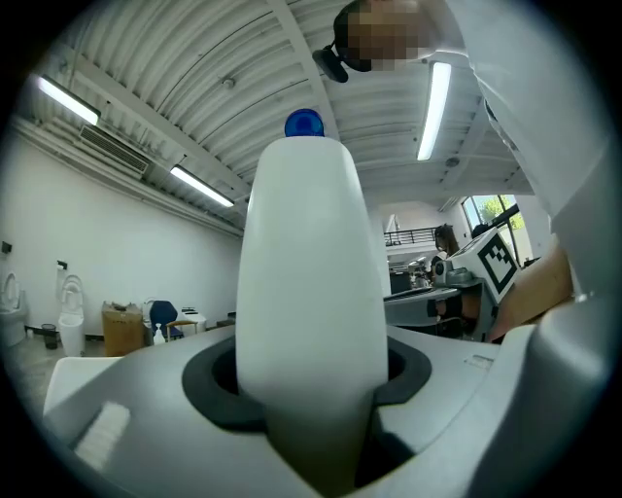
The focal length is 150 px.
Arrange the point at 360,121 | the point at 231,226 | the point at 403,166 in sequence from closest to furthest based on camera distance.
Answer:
the point at 360,121 < the point at 403,166 < the point at 231,226

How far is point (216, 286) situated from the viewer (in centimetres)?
320.2

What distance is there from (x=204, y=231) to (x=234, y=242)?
992mm

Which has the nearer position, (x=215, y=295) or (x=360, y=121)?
(x=360, y=121)

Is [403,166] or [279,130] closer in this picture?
[279,130]

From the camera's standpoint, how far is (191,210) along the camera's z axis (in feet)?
7.714

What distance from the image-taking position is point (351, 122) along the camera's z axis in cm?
133.7

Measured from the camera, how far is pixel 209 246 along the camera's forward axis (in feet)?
10.276

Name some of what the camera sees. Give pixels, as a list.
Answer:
- bottle (306, 283)

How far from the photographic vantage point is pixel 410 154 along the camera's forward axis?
1.682 meters

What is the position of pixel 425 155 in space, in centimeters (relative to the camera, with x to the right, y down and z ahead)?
(138.0, -113.0, 133.4)

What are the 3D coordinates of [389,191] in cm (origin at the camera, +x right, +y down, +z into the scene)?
(149.4, -109.6, 252.0)

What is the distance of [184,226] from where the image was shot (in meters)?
2.543

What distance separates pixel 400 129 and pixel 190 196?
12.552 ft

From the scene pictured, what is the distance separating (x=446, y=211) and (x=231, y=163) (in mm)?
7981

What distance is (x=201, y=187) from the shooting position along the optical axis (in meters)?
1.769

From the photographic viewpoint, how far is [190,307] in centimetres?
247.4

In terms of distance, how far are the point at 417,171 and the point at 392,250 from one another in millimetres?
4774
